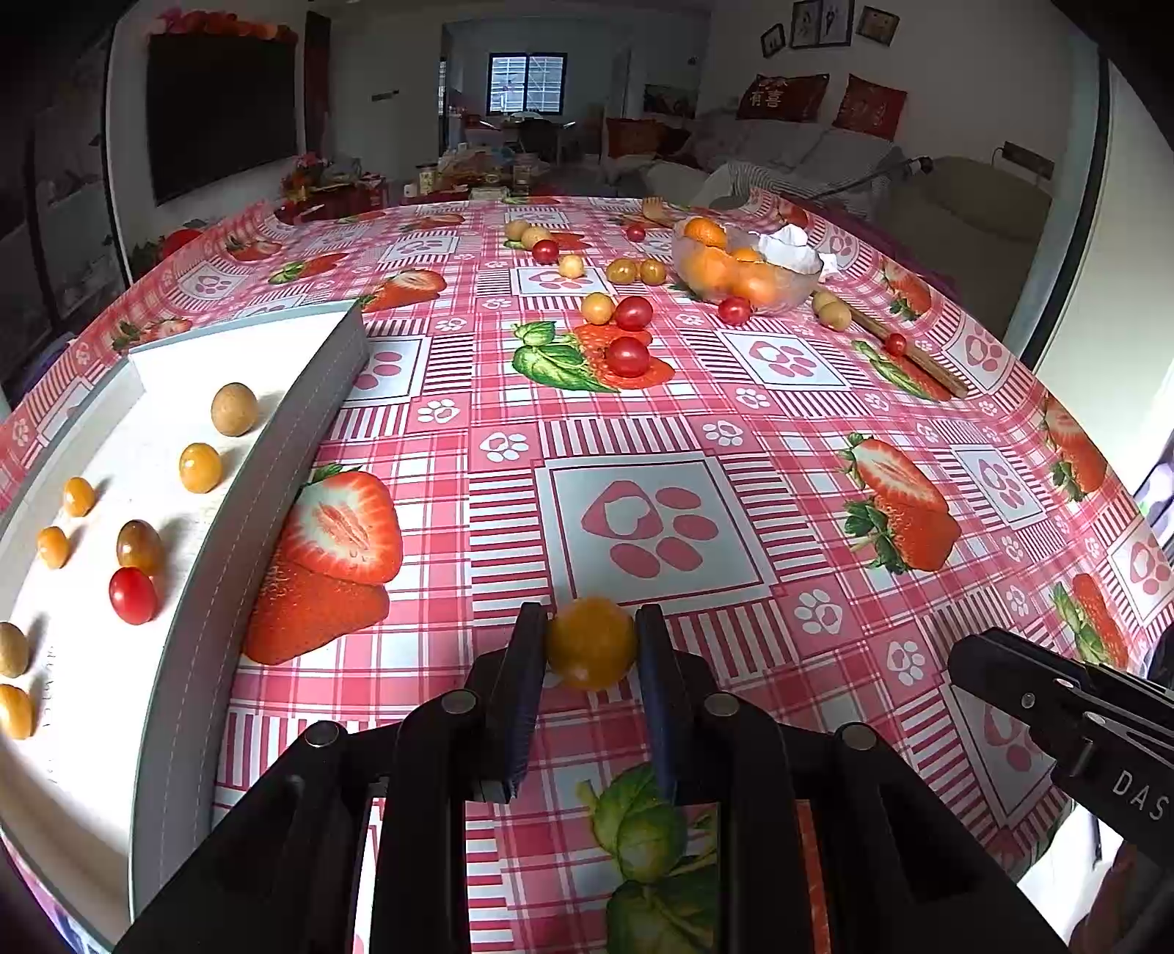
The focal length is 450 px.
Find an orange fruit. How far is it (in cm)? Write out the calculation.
Position in the image: (593, 634)
Opposite edges: (591, 596), (591, 690)
Apparent size = 690 - 596 = 94 px
Physical size ~ 2.5 cm
Distance = focal length * physical size / apparent size = 450 * 2.5 / 94 = 12.0 cm
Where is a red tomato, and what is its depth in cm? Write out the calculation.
Position in the image: (625, 356)
Opposite edges: (612, 342), (643, 373)
Apparent size = sqrt((643 - 612)**2 + (373 - 342)**2) = 44 px
Physical size ~ 2.2 cm
Distance = focal length * physical size / apparent size = 450 * 2.2 / 44 = 22.5 cm
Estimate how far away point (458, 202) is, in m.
0.542
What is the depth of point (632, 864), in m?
0.085
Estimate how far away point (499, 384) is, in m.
0.214
